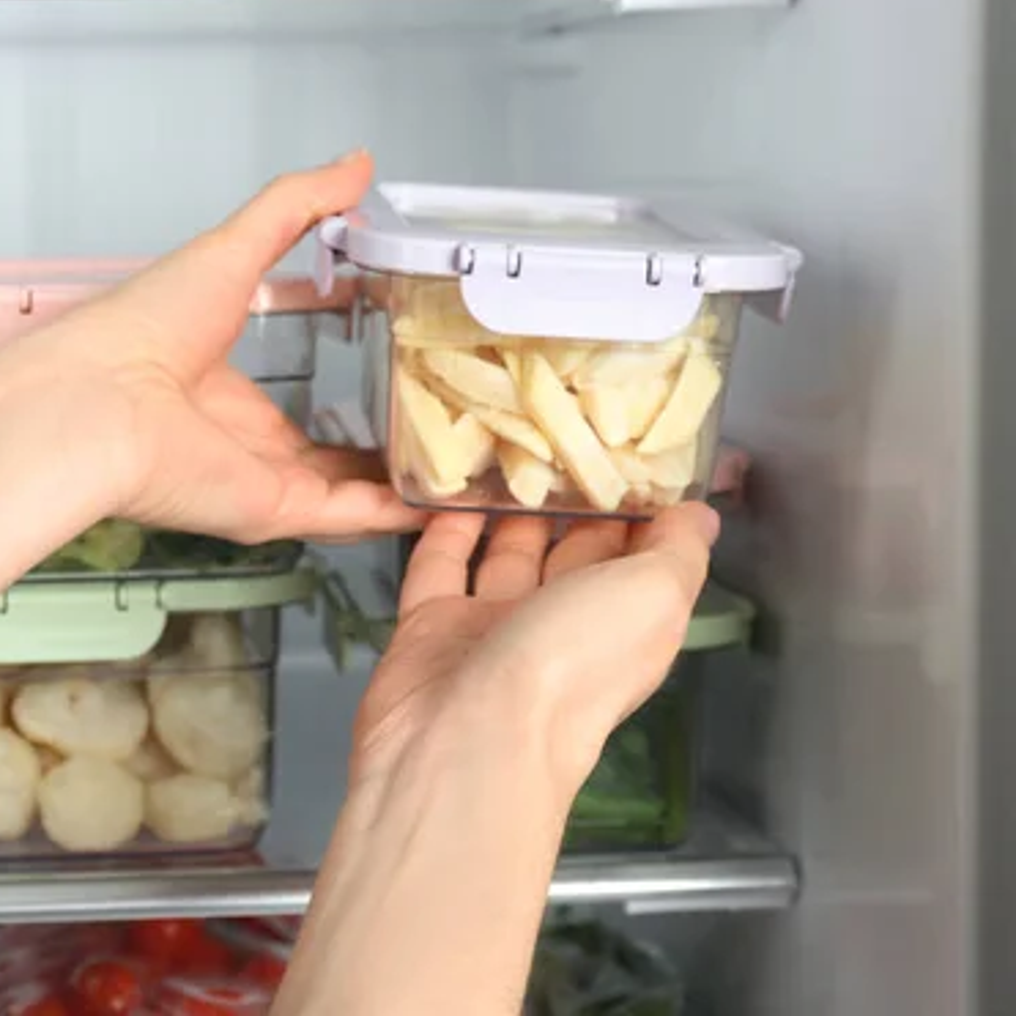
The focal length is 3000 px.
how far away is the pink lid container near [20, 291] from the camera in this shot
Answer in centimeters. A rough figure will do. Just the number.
89
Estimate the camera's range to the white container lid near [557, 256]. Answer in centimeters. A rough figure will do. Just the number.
79
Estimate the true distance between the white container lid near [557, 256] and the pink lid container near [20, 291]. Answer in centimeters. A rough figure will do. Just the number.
18
